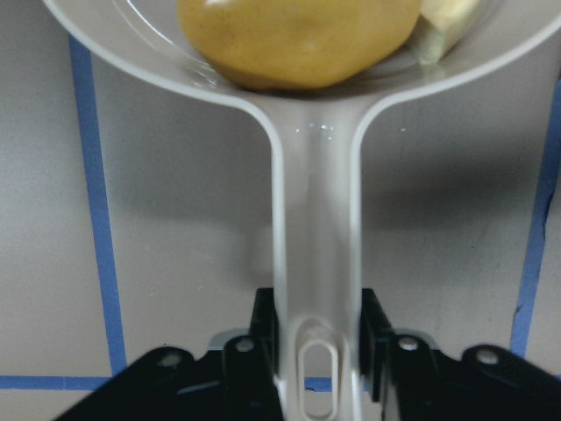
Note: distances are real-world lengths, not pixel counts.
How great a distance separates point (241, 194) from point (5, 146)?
0.12m

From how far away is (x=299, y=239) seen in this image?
0.15 m

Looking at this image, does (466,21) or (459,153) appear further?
(459,153)

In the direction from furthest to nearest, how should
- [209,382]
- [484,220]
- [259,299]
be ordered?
1. [484,220]
2. [259,299]
3. [209,382]

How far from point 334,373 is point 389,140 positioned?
0.12 m

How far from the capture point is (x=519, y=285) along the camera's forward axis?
230mm

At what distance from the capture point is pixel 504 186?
0.704ft

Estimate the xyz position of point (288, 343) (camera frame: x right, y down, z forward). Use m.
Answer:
(0.000, 0.049, 0.150)

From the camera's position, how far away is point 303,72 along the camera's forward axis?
0.518 ft

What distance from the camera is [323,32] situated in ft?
0.48

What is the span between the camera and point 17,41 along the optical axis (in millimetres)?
195

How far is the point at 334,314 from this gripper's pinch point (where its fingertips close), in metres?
0.008

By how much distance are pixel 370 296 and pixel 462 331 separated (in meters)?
0.12

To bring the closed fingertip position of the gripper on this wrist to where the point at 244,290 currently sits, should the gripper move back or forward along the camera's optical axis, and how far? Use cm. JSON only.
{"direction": "forward", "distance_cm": 7.1}

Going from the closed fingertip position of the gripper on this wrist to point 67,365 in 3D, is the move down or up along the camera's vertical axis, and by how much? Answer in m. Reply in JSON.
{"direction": "down", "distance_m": 0.054}

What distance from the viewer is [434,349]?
4.29 inches

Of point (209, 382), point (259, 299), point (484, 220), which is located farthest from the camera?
point (484, 220)

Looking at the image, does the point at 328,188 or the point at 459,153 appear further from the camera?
the point at 459,153

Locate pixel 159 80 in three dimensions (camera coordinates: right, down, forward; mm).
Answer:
(-46, -46, 147)

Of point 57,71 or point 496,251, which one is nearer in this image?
point 57,71

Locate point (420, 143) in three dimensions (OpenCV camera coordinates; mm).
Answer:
(67, -34, 209)

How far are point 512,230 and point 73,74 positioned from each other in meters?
0.24

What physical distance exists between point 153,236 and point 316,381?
0.409ft

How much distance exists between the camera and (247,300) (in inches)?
9.12

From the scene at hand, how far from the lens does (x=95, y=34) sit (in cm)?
15.1

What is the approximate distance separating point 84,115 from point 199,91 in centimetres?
9.1

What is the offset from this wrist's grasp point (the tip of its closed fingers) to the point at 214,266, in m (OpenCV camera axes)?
(-0.052, -0.007, 0.067)
